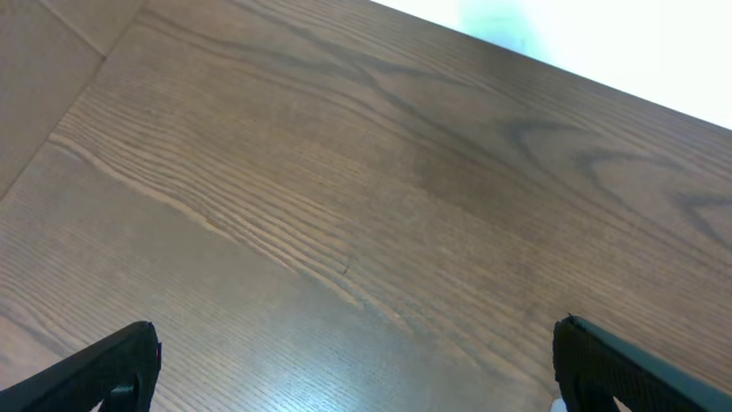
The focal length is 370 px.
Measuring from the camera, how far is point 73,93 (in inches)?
18.77

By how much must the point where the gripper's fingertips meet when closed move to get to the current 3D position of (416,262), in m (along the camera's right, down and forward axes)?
(0.052, 0.026, 0.303)

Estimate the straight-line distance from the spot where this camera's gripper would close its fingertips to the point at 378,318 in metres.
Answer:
0.30

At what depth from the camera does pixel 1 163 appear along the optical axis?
44.0 centimetres

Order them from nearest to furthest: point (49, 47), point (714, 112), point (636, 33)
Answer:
point (636, 33), point (714, 112), point (49, 47)

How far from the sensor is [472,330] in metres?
0.38

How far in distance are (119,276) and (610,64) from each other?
1.959 ft

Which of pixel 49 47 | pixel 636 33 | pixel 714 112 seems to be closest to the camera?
pixel 636 33

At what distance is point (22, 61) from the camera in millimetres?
414

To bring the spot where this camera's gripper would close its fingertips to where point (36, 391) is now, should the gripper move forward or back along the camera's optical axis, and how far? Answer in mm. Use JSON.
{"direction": "back", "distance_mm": 37}

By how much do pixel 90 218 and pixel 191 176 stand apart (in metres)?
0.13

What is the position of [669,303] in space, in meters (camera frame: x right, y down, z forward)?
(0.303, 0.098, 0.371)

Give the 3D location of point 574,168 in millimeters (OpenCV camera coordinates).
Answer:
(230, -42, 413)

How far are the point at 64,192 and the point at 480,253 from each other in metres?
0.50

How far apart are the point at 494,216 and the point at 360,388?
0.23m

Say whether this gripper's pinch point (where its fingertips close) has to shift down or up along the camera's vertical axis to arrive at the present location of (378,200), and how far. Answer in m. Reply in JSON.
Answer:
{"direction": "up", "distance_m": 0.040}

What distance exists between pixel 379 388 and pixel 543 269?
209mm

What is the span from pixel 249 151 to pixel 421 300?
26.3 centimetres

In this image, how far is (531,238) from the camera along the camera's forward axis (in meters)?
0.40

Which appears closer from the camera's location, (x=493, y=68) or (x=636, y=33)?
(x=636, y=33)

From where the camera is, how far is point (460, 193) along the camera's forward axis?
41.5 centimetres

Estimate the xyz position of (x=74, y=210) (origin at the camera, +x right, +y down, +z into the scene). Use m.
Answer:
(-0.352, 0.004, 0.440)

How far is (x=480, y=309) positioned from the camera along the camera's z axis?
382mm

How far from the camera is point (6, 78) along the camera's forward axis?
16.05 inches

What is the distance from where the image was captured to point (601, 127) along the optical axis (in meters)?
0.42

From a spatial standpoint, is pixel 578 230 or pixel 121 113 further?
pixel 121 113

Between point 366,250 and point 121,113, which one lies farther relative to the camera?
point 121,113
